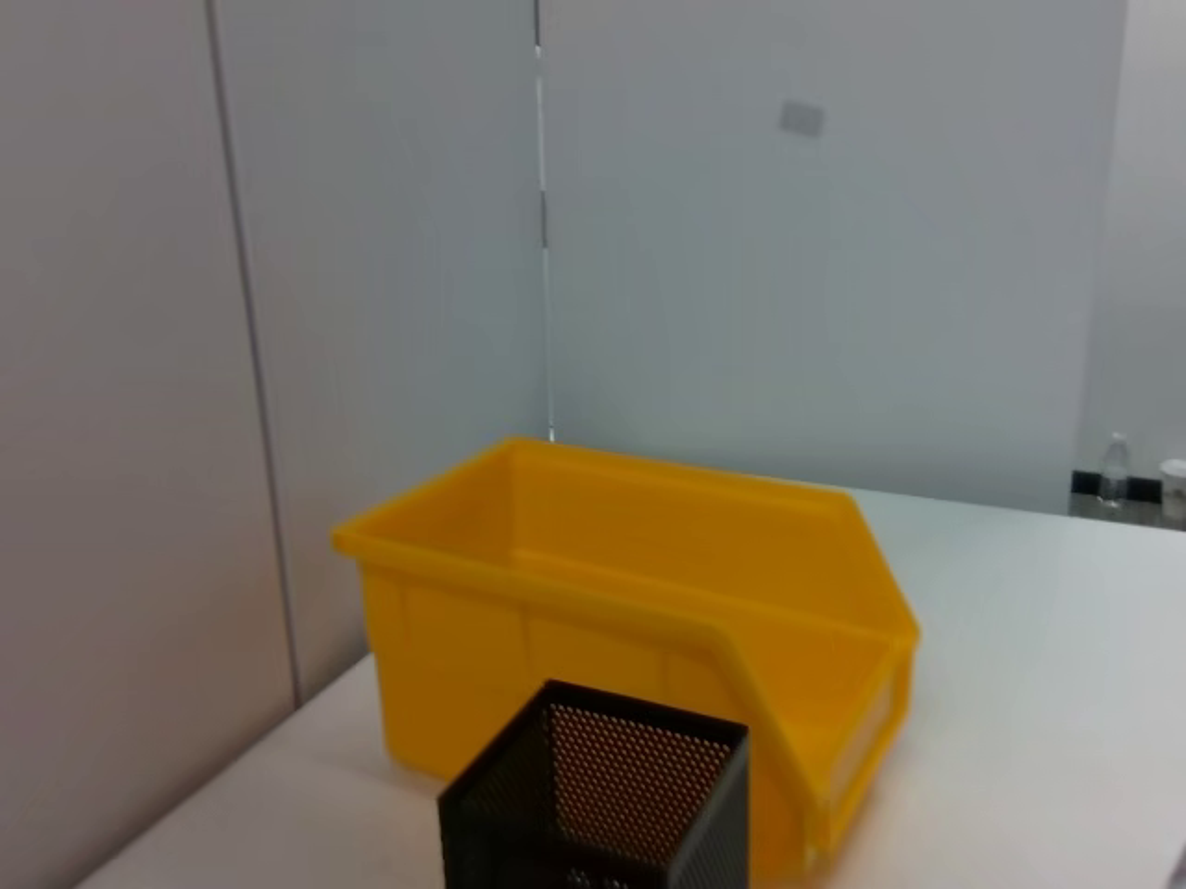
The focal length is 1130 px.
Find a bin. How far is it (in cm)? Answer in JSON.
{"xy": [630, 630], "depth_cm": 41.5}
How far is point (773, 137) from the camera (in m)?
0.82
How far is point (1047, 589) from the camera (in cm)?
67.7
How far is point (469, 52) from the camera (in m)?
0.73
